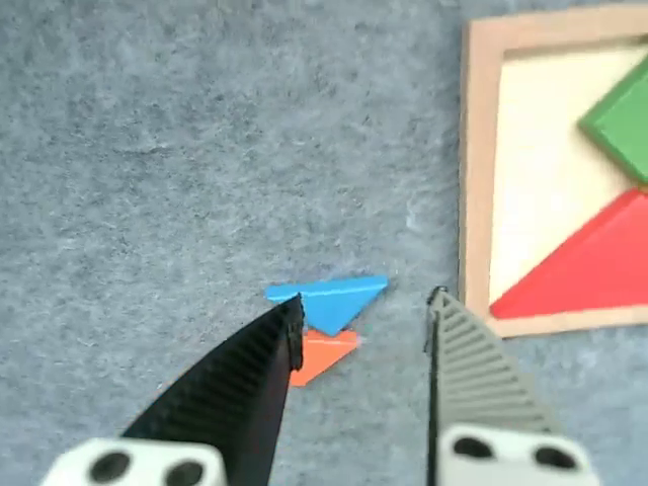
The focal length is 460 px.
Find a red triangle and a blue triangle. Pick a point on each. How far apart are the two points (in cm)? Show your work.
Red triangle: pixel (587, 273), depth ≈ 17.1 cm
Blue triangle: pixel (329, 294), depth ≈ 17.6 cm
Difference in the image plane ≈ 9.6 cm
Depth difference = 17.6 − 17.1 = 0.5 cm
Distance = √(difference in the image plane² + depth difference²) = √(9.6² + 0.5²) = 9.6 cm
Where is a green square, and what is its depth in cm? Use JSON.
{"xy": [620, 119], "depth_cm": 14.4}
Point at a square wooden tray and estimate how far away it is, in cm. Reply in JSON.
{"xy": [476, 162], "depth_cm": 15.3}
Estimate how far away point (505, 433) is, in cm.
7.5
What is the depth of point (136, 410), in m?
0.220
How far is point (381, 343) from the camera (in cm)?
19.9
